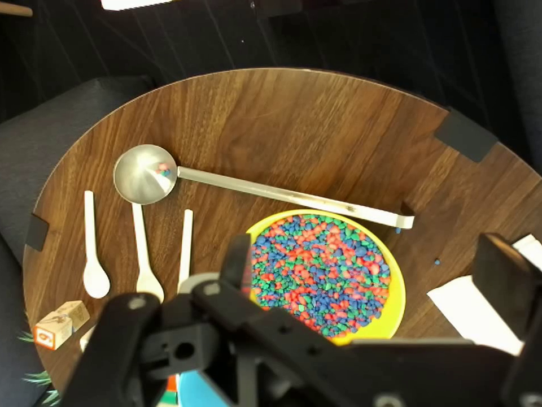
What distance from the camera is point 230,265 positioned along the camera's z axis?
0.131 metres

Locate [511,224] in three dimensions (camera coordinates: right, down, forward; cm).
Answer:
(23.4, 2.1, 39.5)

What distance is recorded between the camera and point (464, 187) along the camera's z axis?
395mm

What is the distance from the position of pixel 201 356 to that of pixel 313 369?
47 millimetres

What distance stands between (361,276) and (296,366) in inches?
13.88

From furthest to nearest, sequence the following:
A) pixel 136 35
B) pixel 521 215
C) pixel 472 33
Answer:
pixel 136 35, pixel 472 33, pixel 521 215

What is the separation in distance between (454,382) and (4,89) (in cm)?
157.9

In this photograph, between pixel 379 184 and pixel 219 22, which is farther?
pixel 219 22

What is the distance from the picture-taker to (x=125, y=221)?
1.701 feet

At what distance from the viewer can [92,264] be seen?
550 mm

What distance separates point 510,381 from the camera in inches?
2.86

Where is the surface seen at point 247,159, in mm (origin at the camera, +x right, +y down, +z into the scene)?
(-26, -47, 446)

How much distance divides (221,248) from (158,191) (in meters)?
0.098

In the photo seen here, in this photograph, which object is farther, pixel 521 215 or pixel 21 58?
pixel 21 58

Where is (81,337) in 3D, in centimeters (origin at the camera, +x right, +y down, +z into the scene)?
(-27.5, 19.5, 61.2)

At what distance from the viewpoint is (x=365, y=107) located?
0.393m

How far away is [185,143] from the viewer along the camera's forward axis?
0.459 metres

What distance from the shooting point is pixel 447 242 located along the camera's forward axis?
419 mm

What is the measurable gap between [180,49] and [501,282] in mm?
1127

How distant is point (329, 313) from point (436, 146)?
205 mm

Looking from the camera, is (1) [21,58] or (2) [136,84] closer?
(2) [136,84]

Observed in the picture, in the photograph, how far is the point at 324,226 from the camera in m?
0.406

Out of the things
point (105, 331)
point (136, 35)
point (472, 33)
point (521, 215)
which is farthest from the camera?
point (136, 35)
